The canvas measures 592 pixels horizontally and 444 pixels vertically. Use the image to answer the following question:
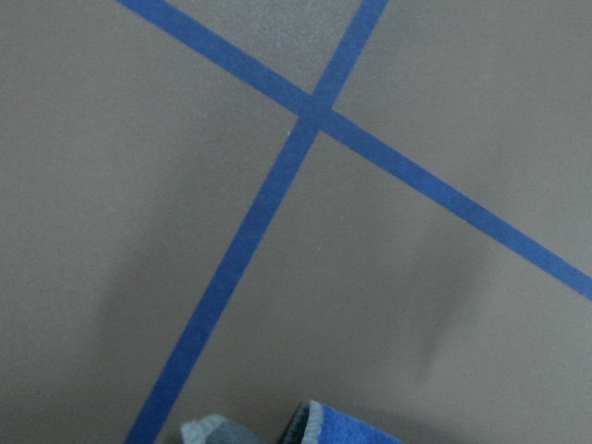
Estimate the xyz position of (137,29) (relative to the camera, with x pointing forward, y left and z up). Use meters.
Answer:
(0.157, 0.059, 0.070)

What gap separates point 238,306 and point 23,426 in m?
0.084

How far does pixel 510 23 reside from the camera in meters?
0.204

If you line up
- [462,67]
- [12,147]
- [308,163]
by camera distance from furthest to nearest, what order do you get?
[462,67]
[308,163]
[12,147]

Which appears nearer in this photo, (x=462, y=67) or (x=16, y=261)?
(x=16, y=261)

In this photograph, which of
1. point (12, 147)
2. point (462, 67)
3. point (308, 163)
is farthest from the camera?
point (462, 67)

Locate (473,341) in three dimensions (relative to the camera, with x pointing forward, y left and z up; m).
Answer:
(0.199, -0.082, -0.056)

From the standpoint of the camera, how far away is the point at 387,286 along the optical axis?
18.6 centimetres

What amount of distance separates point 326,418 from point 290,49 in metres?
0.145

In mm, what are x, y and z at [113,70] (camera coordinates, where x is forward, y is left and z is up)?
(155, 67, 54)

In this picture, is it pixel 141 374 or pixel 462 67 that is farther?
pixel 462 67

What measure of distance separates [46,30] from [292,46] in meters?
0.089

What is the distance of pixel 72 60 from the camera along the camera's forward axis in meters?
0.151

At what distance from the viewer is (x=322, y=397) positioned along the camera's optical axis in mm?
178

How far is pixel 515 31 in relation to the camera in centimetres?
20.5

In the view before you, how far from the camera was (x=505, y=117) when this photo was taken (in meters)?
0.203

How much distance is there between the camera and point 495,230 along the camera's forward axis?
202 millimetres

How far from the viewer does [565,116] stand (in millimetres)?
213

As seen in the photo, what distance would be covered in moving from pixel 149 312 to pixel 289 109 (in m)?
0.095

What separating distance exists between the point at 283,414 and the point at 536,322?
13.1 centimetres

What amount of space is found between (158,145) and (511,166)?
16.1cm

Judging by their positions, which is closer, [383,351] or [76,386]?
[76,386]

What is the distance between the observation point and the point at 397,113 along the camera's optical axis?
0.187 metres
